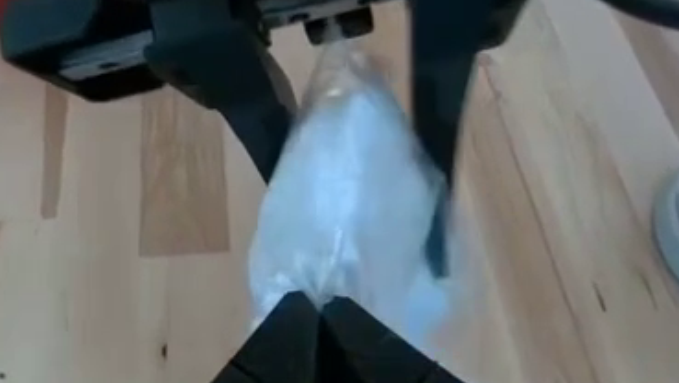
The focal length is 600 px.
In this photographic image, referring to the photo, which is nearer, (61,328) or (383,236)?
(383,236)

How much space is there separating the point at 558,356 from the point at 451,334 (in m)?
0.050

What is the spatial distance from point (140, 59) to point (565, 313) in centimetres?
23.6

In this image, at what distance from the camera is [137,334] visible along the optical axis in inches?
10.68

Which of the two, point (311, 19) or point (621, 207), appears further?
point (621, 207)

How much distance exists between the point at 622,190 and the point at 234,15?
0.888 ft

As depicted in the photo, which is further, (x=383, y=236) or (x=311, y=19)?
(x=311, y=19)

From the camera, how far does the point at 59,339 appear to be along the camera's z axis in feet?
0.867

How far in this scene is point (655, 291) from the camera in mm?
319

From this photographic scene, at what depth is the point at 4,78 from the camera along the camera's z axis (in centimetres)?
33.8

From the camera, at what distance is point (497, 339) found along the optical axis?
29.5 cm

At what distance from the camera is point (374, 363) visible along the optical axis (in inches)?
3.00

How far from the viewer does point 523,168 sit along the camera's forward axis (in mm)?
350

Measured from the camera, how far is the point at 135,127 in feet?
1.089

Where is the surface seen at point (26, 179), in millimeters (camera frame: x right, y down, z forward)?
(-171, -7, 306)

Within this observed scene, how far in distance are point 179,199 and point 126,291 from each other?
2.26 inches

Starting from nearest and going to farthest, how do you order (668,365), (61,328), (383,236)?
(383,236)
(61,328)
(668,365)

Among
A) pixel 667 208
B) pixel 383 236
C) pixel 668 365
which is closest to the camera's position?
pixel 383 236

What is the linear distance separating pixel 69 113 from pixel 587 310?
298 millimetres

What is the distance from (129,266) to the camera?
0.946 feet

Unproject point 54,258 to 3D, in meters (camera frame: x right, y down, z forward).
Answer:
(-0.144, 0.034, 0.285)

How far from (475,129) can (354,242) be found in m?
0.251

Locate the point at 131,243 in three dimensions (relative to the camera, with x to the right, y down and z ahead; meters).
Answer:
(-0.107, 0.027, 0.294)
